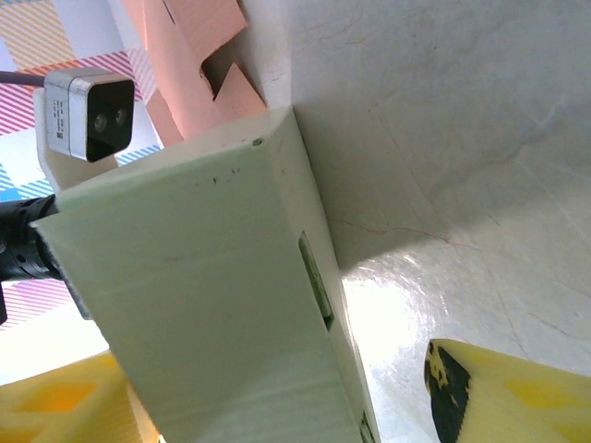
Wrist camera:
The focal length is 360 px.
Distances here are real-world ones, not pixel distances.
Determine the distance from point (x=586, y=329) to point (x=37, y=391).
Somewhere around 5.4 in.
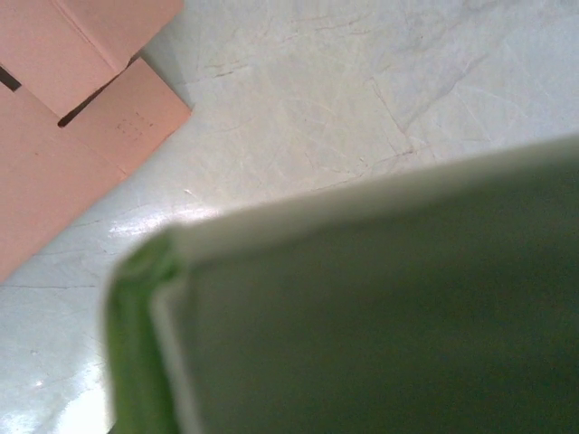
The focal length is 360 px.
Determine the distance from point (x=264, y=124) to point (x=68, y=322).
Somewhere around 6.7 in.
